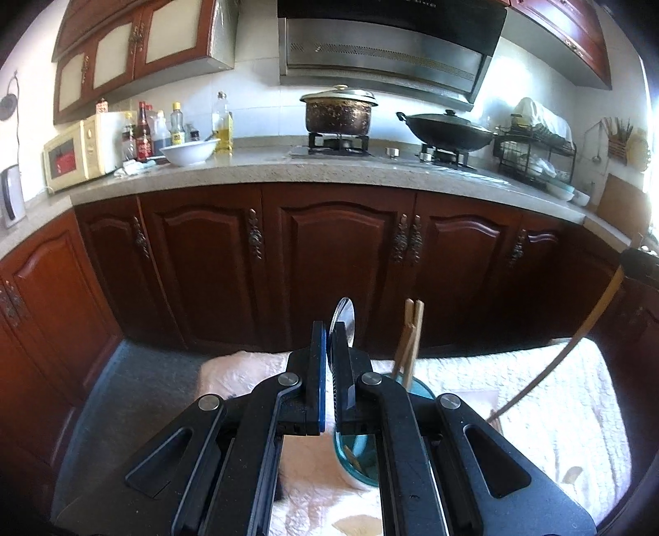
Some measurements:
pixel column 503, row 255 depth estimate: 70 cm
pixel column 454, row 414 depth: 6 cm
Euclidean distance pixel column 503, row 255 to pixel column 273, row 315: 79 cm
closest to lens, pixel column 273, row 315 or pixel column 298, row 155: pixel column 298, row 155
pixel column 115, row 303 z distance from camera: 81 cm
depth reading for pixel column 322, row 55: 75 cm
pixel column 315, row 410 depth estimate: 7 cm
